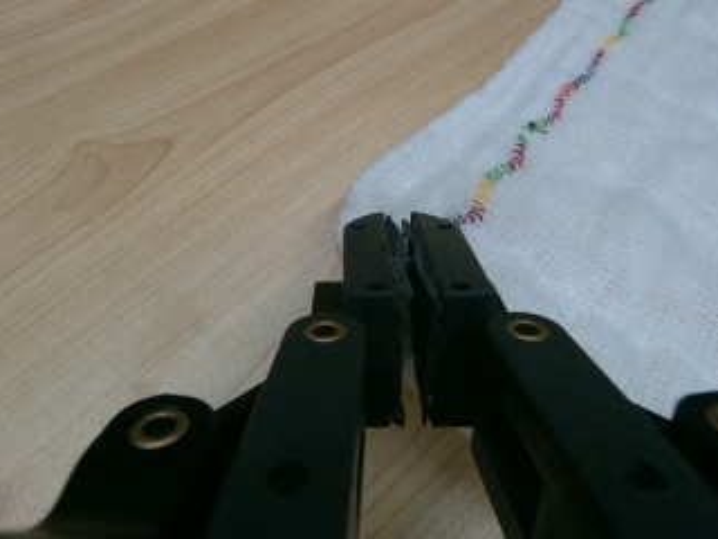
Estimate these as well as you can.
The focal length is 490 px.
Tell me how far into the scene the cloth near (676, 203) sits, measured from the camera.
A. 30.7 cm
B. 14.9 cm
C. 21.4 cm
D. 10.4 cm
B.

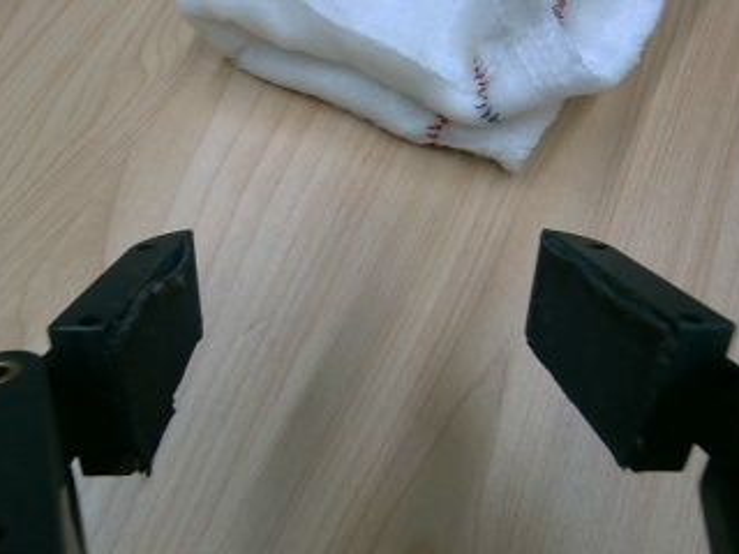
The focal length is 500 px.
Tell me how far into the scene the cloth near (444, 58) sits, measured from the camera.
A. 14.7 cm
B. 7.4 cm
A.

